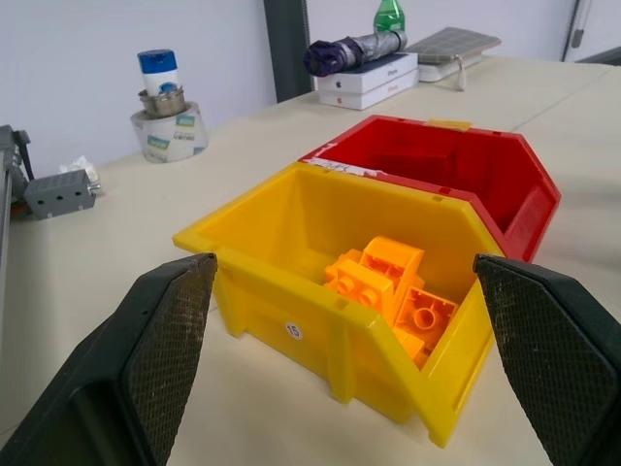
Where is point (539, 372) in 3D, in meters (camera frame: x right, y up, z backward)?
(0.045, -0.027, -0.074)

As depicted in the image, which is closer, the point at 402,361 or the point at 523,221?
the point at 402,361

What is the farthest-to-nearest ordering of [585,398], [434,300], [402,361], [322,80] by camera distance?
[322,80], [434,300], [402,361], [585,398]

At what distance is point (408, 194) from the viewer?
23.6cm

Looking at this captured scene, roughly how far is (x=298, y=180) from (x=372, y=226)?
0.220 feet

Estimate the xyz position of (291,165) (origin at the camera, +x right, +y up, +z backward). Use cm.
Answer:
(-1.5, 5.3, -29.3)

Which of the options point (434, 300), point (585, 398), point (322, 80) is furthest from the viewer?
point (322, 80)

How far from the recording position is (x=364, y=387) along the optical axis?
0.199 metres

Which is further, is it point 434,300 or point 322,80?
point 322,80

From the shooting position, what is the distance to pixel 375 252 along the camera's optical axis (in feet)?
0.783

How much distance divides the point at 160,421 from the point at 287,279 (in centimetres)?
12.1

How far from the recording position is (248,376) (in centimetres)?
23.1

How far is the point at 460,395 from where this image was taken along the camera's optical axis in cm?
17.4

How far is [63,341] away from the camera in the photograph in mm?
271

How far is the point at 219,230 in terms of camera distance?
241mm

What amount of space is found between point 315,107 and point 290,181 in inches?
16.60

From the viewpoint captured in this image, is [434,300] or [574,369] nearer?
[574,369]

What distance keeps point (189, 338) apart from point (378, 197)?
0.618 ft

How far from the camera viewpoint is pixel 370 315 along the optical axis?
0.518 feet

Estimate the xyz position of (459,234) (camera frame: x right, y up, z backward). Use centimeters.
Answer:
(8.6, 0.0, -22.3)

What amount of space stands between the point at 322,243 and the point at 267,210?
5.7 cm

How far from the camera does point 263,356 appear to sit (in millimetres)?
242

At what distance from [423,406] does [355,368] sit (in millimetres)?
44
